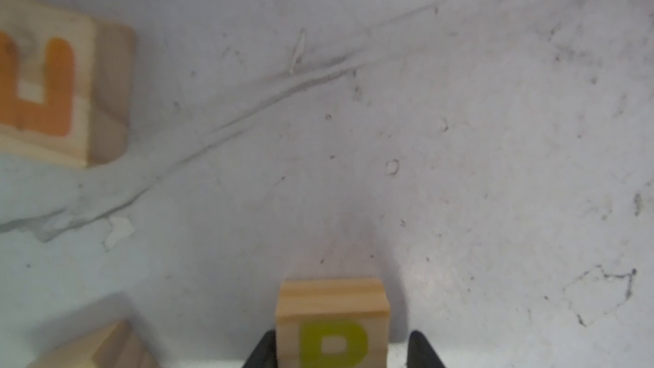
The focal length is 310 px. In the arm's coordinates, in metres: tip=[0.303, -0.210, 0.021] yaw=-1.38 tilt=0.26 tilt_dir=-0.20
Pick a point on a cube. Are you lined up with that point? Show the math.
Cube: pixel (331, 314)
Where the gripper would land: (347, 349)
Gap right in the image ~ -0.005 m
Gap up in the image ~ 0.019 m
Image right, in the arm's axes = (cos(yaw), sin(yaw)) = (cos(-1.38), sin(-1.38)) = (0.190, -0.982)
Image up, in the arm's axes = (-sin(yaw), cos(yaw)) = (0.982, 0.190)
Move = gap right * image right + gap up * image up = -0.005 * (0.190, -0.982) + 0.019 * (0.982, 0.190) = (0.018, 0.009) m
Goal = tip + move = (0.303, -0.210) + (0.018, 0.009) = (0.321, -0.201) m
Length of the move = sqrt(0.018**2 + 0.009**2) = 0.02012 m
Lined up (within 0.02 m)? 0.02012 >= 0.02, so no
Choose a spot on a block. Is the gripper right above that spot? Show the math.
Block: pixel (26, 65)
Where the gripper would land: (347, 349)
Gap right in the image ~ -0.065 m
Gap up in the image ~ 0.077 m
Image right, in the arm's axes = (cos(yaw), sin(yaw)) = (cos(-1.38), sin(-1.38)) = (0.190, -0.982)
Image up, in the arm's axes = (-sin(yaw), cos(yaw)) = (0.982, 0.190)
Move = gap right * image right + gap up * image up = -0.065 * (0.190, -0.982) + 0.077 * (0.982, 0.190) = (0.063, 0.078) m
Goal = tip + move = (0.303, -0.210) + (0.063, 0.078) = (0.366, -0.132) m
Length of the move = sqrt(0.063**2 + 0.078**2) = 0.100 m
Lined up (within 0.02 m)? 0.100 >= 0.02, so no
